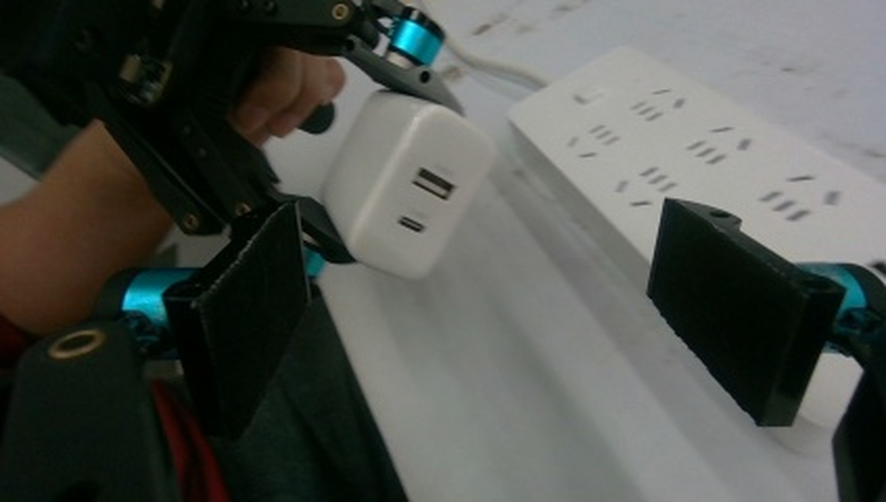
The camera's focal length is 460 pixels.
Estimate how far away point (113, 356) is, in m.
0.06
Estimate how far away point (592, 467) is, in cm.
17.4
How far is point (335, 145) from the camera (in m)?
0.38
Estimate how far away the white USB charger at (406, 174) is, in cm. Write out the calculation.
Actual size ≈ 4.8 cm
Endpoints: (363, 262), (440, 107)
Size in pixels = √((440 − 363)² + (262 − 107)²) = 173 px
Distance = focal length × actual size / size in pixels = 460 × 4.8 / 173 = 12.8 cm
